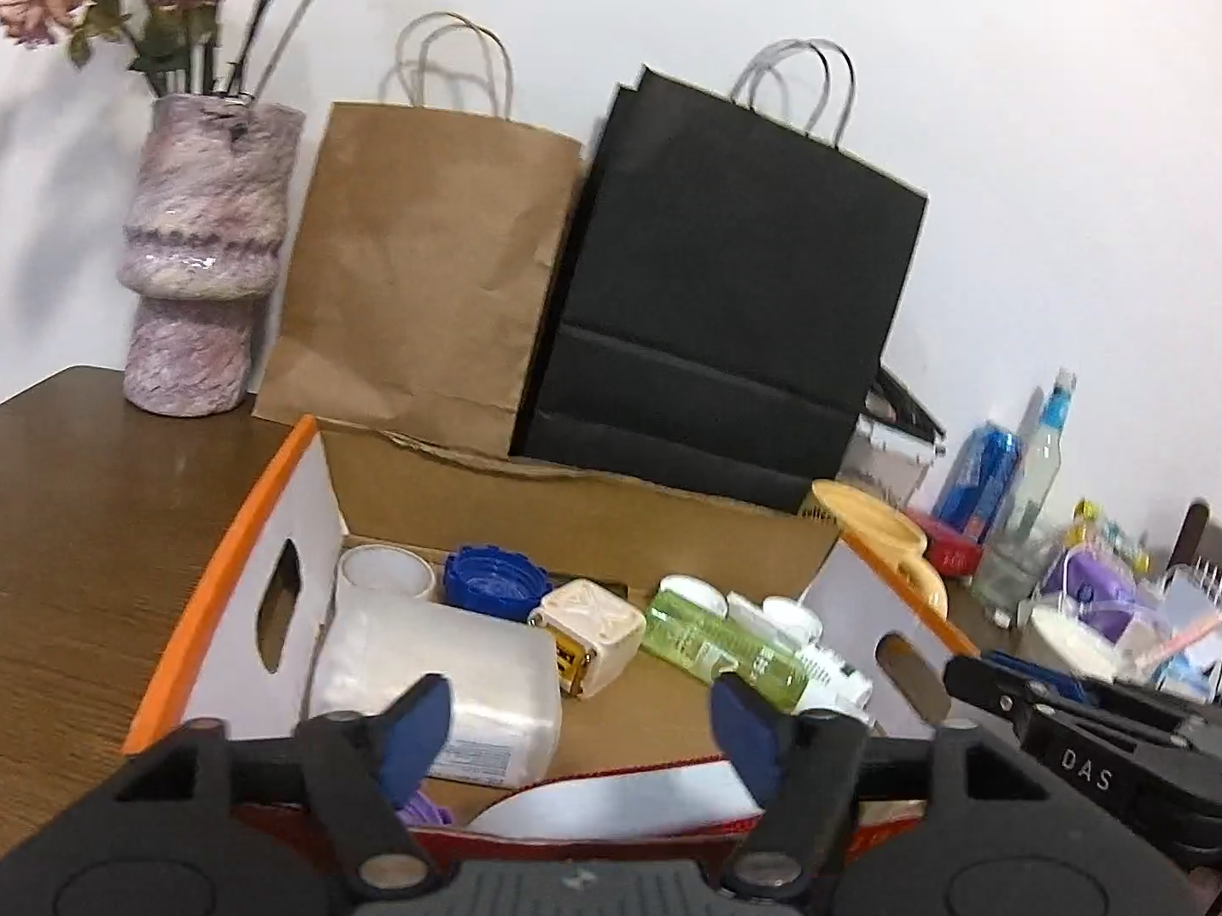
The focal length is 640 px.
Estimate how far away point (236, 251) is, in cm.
37.1
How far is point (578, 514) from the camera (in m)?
0.346
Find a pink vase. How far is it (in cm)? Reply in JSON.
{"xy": [198, 250], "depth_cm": 35.1}
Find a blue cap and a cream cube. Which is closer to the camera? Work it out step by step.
Blue cap: pixel (497, 583), depth ≈ 30.6 cm
Cream cube: pixel (591, 634), depth ≈ 27.1 cm
Depths: 27.1 < 30.6
Closer: cream cube
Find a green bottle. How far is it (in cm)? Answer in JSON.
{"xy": [715, 643], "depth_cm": 31.4}
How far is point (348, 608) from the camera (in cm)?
22.0
